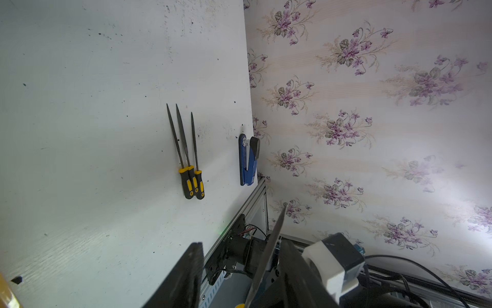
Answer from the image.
Input: Is the blade at pixel (166, 104) on the left or right of the gripper as seen in the photo?
Output: left
Input: would 20 inches of forward travel leave the gripper short of the blade at pixel (166, 104)
Return a boolean.
Output: False
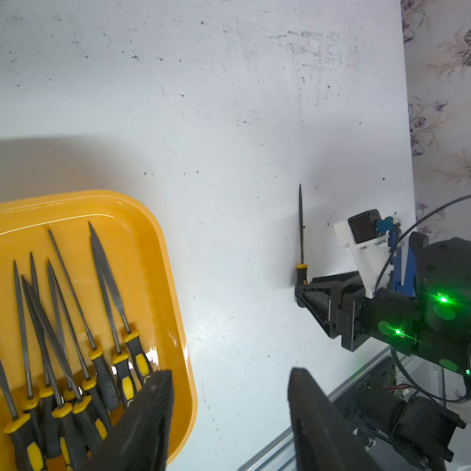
Input: Is the dark handle at pixel (141, 365) on the left or right of the gripper as seen in the photo?
Output: left
Input: would 2 inches of forward travel leave the gripper short of the dark handle at pixel (141, 365)
Return a boolean.
Output: True
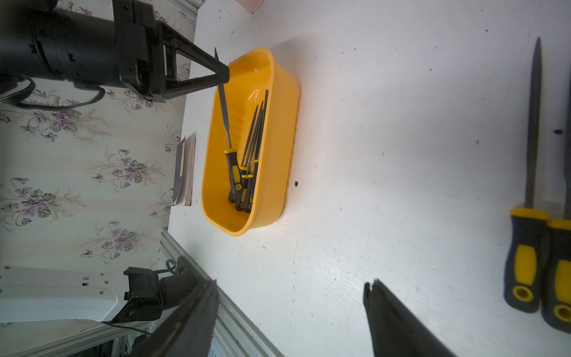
Input: Is the dark handle at pixel (520, 265) on the left or right of the gripper as seen in the photo?
Output: right
Input: would 2 inches of forward travel leave the gripper short of the dark handle at pixel (520, 265)
Return a boolean.
Output: False
